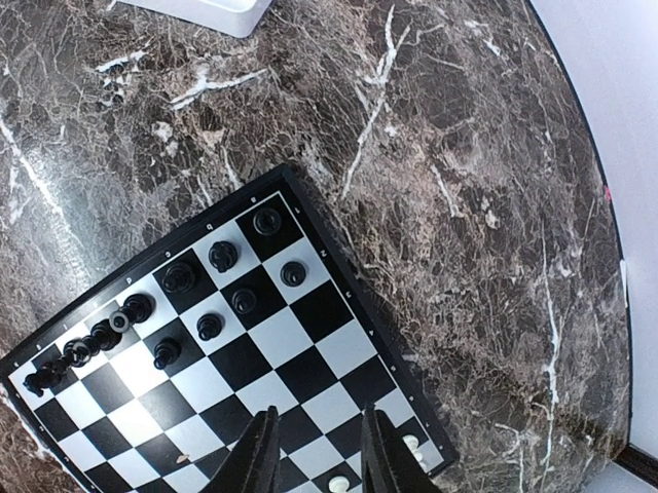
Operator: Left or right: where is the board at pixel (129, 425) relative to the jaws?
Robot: Going by the photo, left.
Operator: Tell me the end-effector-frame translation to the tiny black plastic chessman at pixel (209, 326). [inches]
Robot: Move 2.7 inches to the left, 1.7 inches down and 4.0 inches forward.
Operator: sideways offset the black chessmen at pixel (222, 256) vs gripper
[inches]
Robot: About 2.2 inches to the left, I think.
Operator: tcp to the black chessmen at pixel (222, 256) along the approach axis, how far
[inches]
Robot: Estimated 4.6 inches.
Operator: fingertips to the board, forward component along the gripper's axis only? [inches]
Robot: Estimated 2.6 inches.
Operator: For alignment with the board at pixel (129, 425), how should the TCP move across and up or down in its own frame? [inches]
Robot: The in-plane displacement from the gripper axis to the board at pixel (129, 425) amounts to 5.4 inches to the left and 4.5 inches down.
